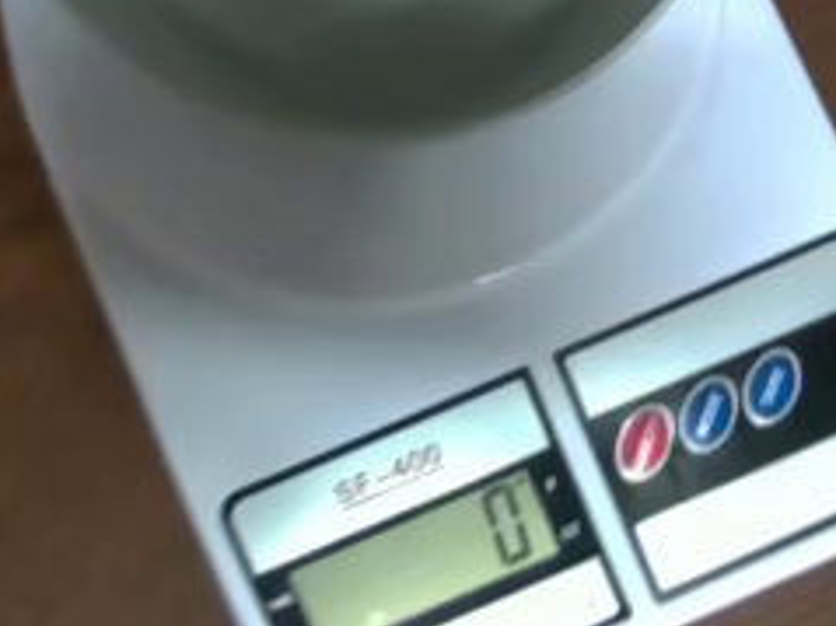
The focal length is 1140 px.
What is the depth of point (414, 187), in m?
0.21
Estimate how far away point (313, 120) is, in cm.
18.6
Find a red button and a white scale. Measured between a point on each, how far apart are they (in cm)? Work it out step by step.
Red button: pixel (645, 431), depth: about 23.2 cm
White scale: pixel (529, 354), depth: about 23.0 cm
Difference across the image: about 2.8 cm
Depth difference = 23.2 - 23.0 = 0.2 cm
Total distance = sqrt(difference across the image^2 + depth difference^2) = sqrt(2.8^2 + 0.2^2) = 2.8 cm
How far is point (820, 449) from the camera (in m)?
0.23
